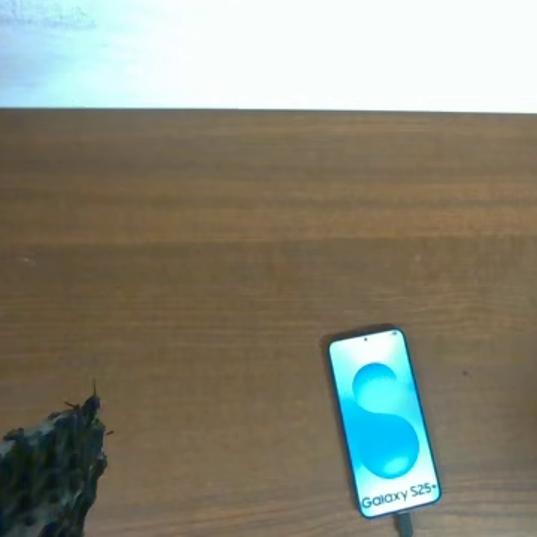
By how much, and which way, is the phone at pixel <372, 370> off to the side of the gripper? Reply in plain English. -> With respect to the gripper tips, the lateral displacement of the phone at pixel <372, 370> is 3.5cm right.
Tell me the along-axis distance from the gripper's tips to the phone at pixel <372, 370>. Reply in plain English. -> Depth-wise, along the approach, the phone at pixel <372, 370> lies in front of the fingers by 29.7cm.
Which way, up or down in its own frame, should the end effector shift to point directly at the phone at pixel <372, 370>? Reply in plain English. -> In the gripper's own frame, pointing straight at the phone at pixel <372, 370> requires the gripper to move down.
